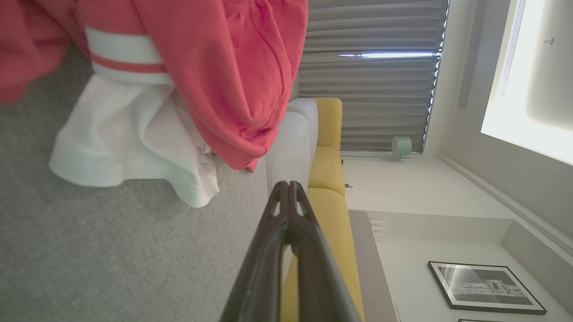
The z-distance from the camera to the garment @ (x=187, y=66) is 7.7 centimeters.
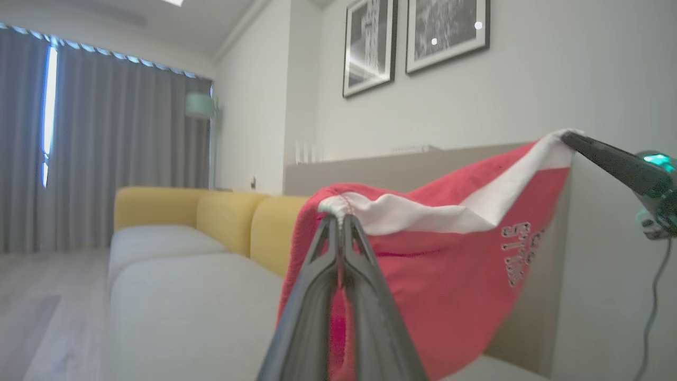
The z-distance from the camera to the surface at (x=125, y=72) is 263.7 centimeters.
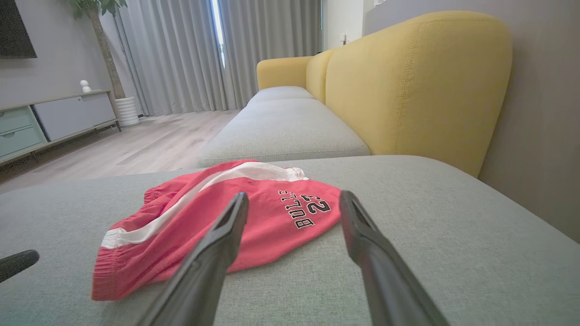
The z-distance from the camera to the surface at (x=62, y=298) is 21.3 centimeters.
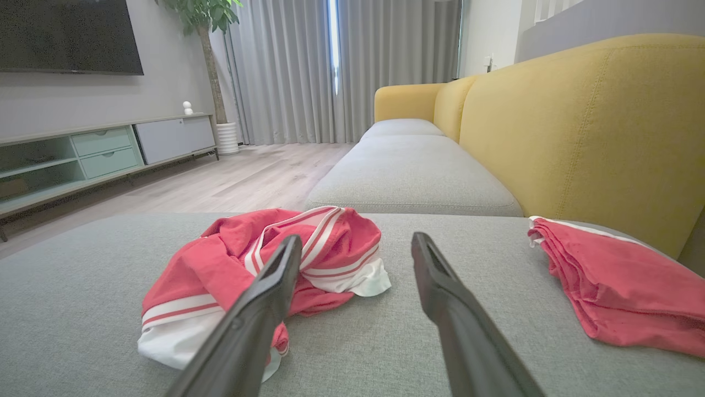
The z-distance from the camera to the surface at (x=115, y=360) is 23.1 centimeters.
